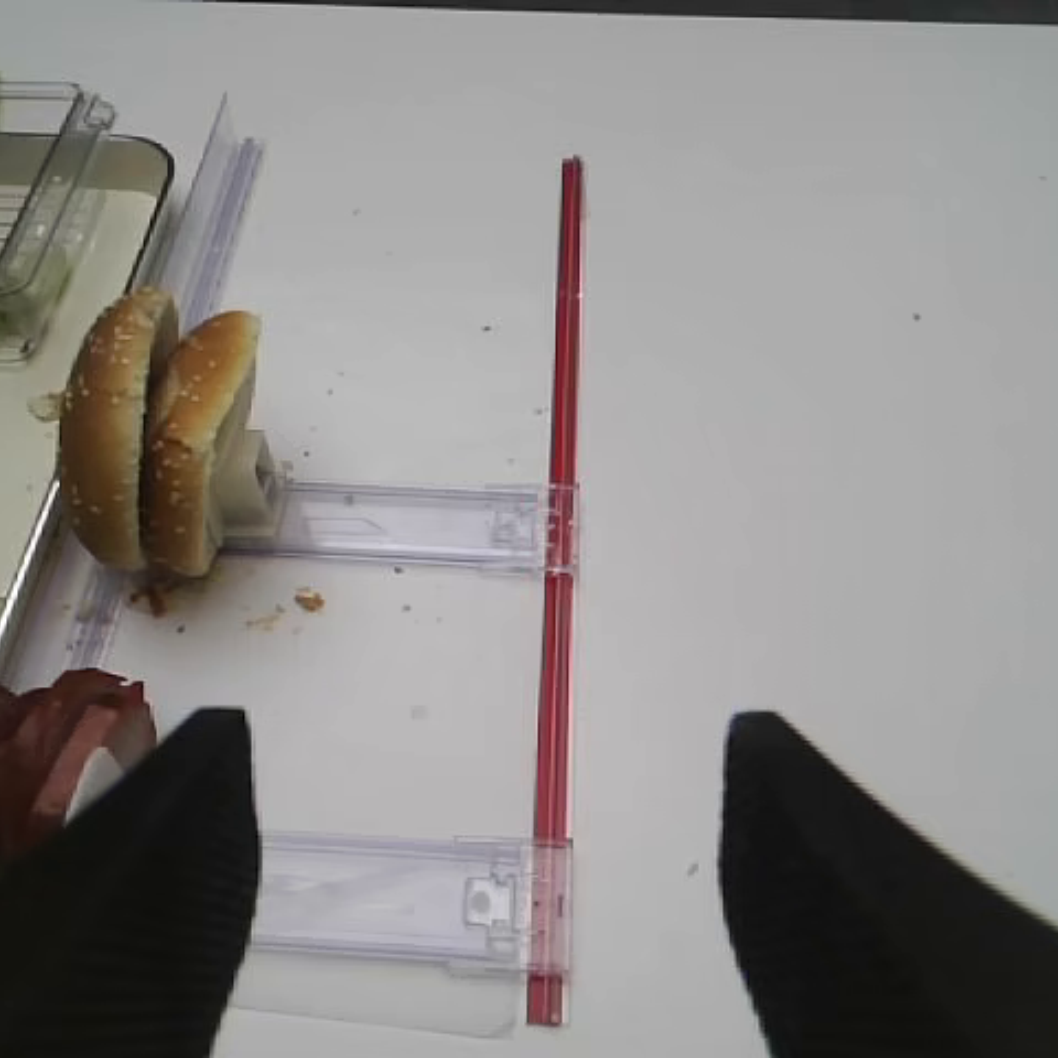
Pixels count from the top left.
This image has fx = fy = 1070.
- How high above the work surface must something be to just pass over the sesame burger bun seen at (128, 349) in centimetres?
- 10.0 cm.
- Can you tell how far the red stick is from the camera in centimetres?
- 31.0 cm.
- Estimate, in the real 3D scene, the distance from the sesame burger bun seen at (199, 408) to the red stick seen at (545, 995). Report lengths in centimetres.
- 20.1 cm.
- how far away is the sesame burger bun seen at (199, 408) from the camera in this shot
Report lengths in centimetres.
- 33.3 cm.
